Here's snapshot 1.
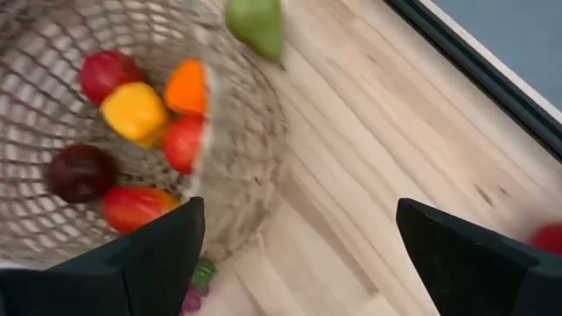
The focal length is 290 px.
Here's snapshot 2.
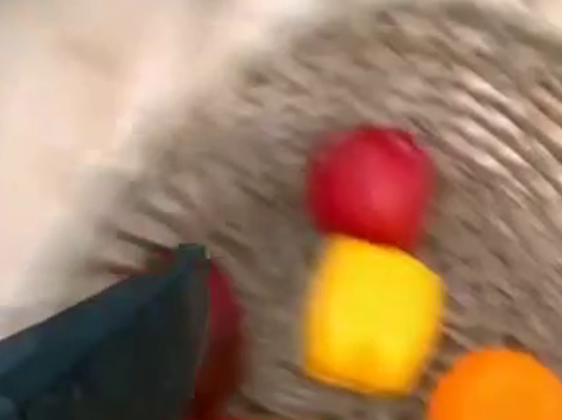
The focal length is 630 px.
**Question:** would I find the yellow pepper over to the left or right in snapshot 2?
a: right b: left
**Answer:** a

